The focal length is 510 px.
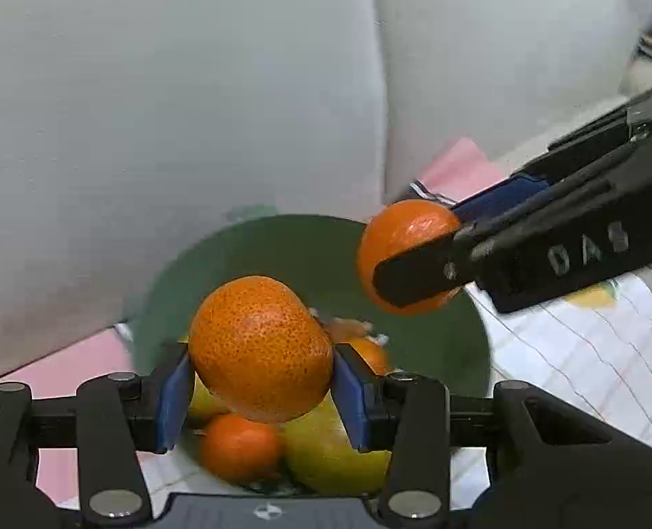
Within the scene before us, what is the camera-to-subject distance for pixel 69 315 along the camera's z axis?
0.326m

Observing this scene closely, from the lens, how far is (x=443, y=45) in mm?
474

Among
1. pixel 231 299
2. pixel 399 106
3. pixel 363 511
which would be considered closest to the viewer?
pixel 363 511

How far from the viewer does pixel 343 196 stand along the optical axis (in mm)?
461

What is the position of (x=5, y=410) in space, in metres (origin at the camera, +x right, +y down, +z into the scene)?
(-0.059, 0.028, 0.079)

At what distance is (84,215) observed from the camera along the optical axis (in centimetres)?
30.4

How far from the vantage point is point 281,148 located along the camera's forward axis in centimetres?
38.8

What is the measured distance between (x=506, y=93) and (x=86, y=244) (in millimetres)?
503

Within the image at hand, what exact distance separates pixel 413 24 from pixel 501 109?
0.648ft

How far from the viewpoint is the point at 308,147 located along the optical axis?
0.407 metres

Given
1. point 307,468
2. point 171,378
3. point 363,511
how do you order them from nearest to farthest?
1. point 363,511
2. point 171,378
3. point 307,468

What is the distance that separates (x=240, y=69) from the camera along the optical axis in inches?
13.38

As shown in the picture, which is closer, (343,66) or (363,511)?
(363,511)

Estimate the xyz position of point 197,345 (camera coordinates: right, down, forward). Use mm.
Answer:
(-36, 23, 140)

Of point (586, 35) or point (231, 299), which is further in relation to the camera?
point (586, 35)

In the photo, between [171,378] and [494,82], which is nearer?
[171,378]

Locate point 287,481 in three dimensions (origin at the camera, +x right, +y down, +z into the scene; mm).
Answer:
(-18, 115, 252)

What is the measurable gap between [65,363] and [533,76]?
629mm

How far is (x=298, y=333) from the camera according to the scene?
14.2cm

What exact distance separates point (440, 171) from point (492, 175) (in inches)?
2.23

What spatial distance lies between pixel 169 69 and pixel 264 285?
22.2cm

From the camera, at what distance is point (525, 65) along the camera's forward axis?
58.7cm

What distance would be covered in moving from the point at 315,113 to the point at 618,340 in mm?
307
